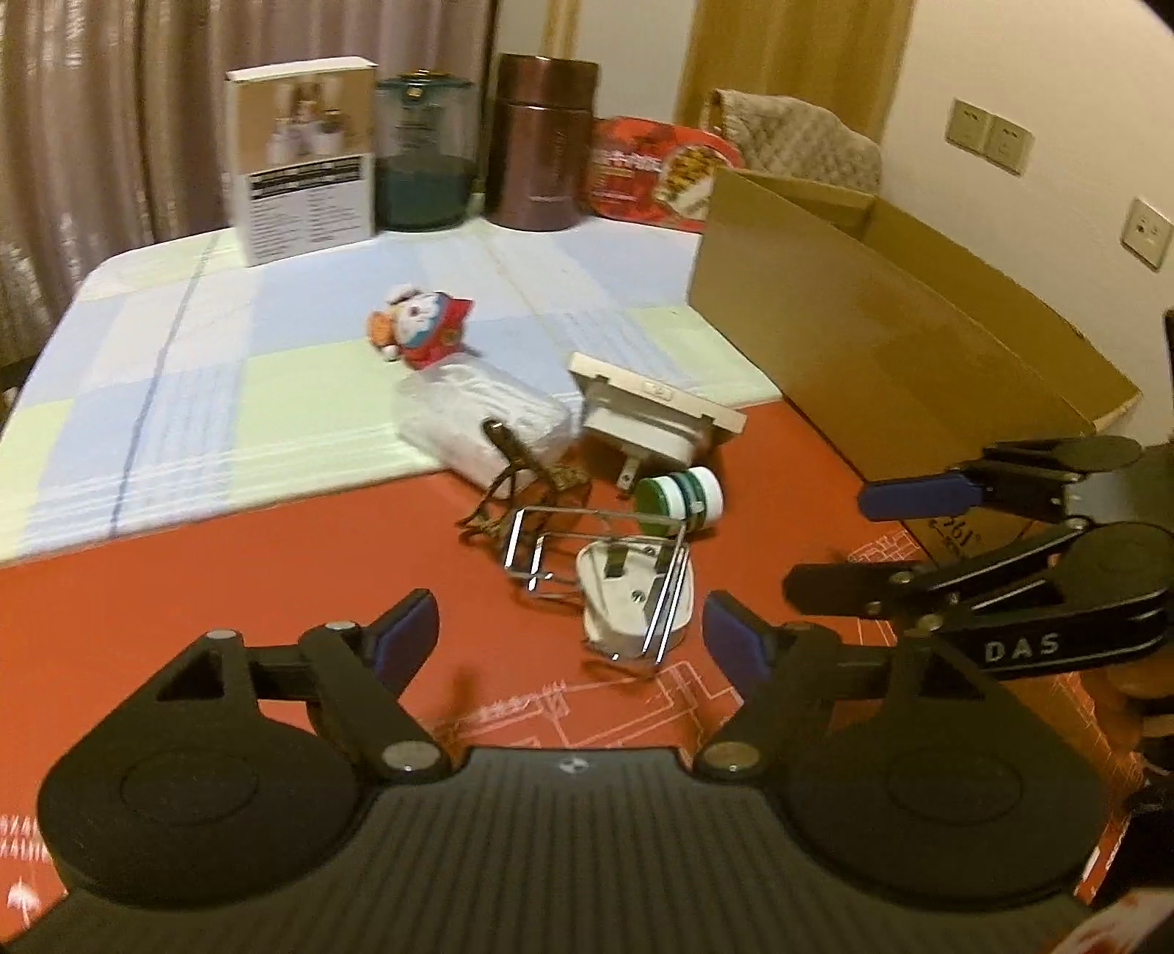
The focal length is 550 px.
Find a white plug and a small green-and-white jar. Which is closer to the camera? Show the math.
White plug: at (635, 599), depth ≈ 21.8 cm
Small green-and-white jar: at (683, 500), depth ≈ 25.2 cm
Comparison: 21.8 < 25.2
Closer to the camera: white plug
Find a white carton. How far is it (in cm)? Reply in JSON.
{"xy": [305, 158], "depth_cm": 39.4}
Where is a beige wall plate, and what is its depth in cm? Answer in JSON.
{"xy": [654, 419], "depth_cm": 25.7}
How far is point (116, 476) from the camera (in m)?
0.235
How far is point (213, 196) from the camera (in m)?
1.015
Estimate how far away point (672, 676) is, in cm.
21.3
